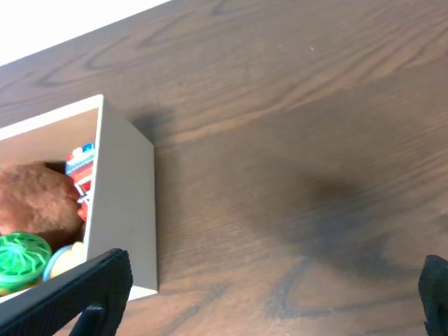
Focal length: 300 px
Input: Is the plush at column 29, row 194 left or right of the gripper, and by how much, in cm?
Output: left 24.3 cm
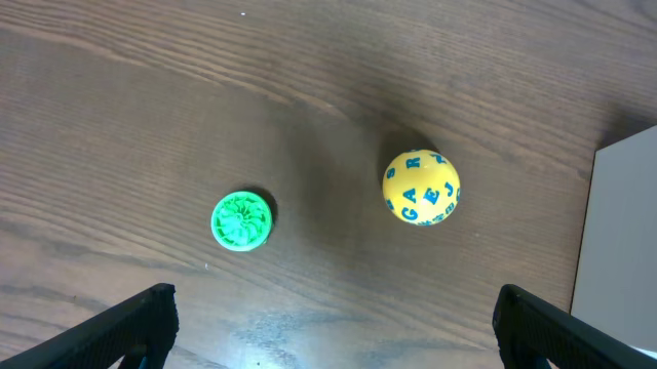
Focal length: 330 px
Input: Is the yellow lettered ball at column 421, row 175 left or right of the gripper, and by how much, in cm?
Output: right 7.2 cm
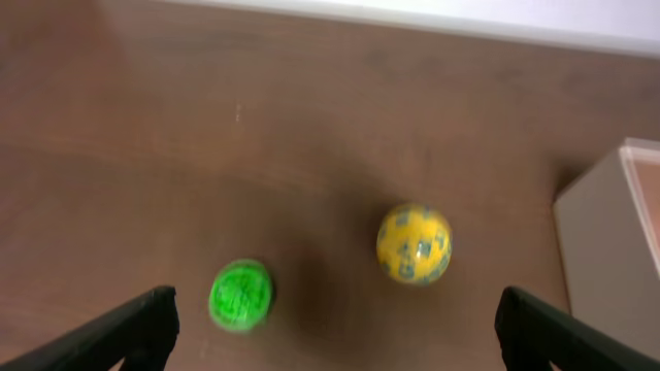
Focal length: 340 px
Input: Is the green disc at column 241, row 290 left or right of the gripper, and by how much, in cm?
Output: left 7.7 cm
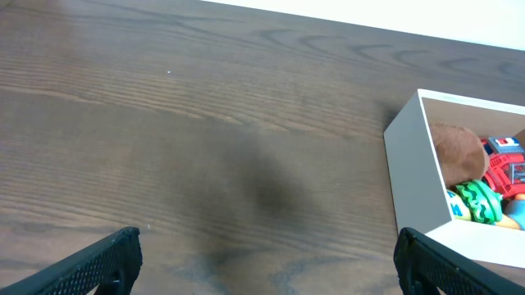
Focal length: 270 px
Input: Is the green disc toy at column 481, row 200 left or right of the gripper, and by how much, in cm?
Output: right 24.6 cm
